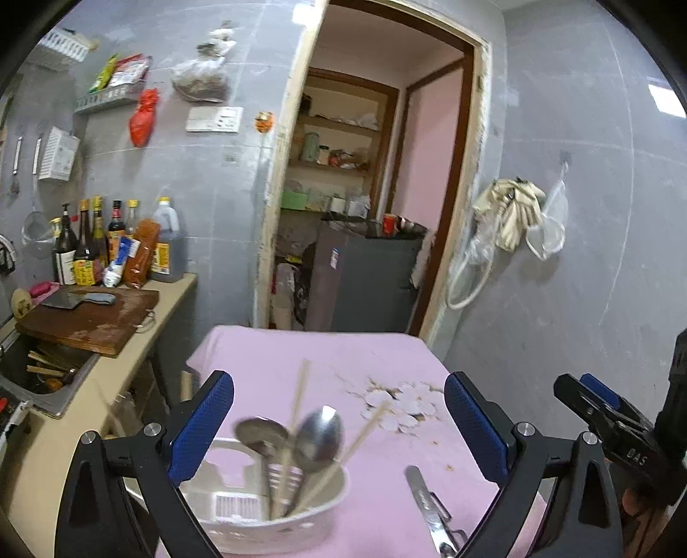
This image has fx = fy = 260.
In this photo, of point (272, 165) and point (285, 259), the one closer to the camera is point (272, 165).
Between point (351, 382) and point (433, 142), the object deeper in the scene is point (433, 142).
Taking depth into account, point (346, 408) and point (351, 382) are 72 mm apart.
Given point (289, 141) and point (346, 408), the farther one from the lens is point (289, 141).
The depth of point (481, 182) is 872 mm.
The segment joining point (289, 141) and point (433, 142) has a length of 1093 mm.
